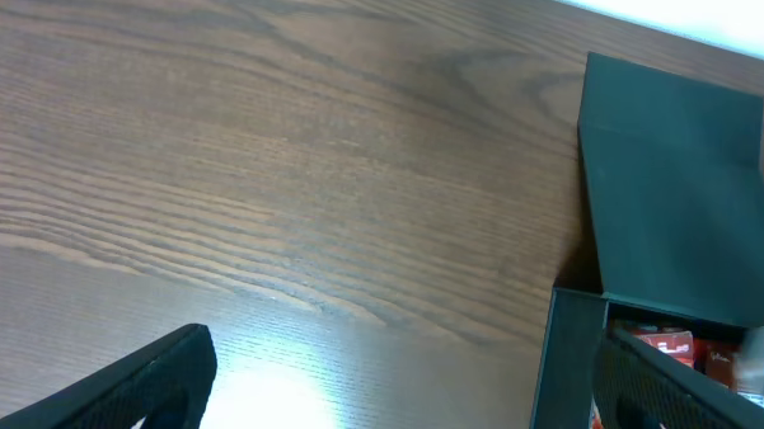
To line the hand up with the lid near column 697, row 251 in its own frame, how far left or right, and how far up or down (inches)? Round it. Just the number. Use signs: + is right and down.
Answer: (10, 5)
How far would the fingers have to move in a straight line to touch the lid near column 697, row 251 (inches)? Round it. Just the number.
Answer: 14
